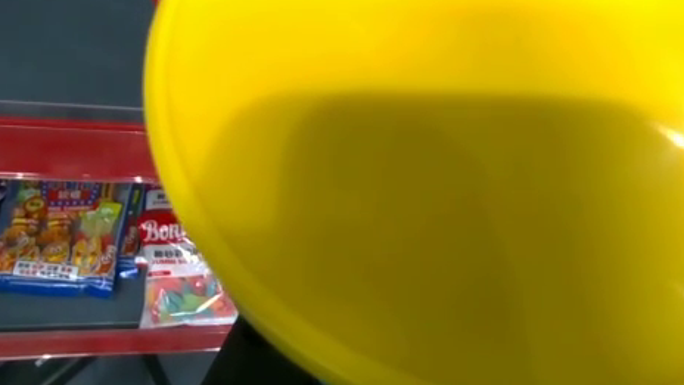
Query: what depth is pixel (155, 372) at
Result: Approximately 995 mm
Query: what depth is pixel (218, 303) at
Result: Approximately 680 mm
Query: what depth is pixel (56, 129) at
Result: Approximately 308 mm
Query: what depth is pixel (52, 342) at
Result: Approximately 651 mm
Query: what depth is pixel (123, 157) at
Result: Approximately 321 mm
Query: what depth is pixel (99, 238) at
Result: Approximately 687 mm
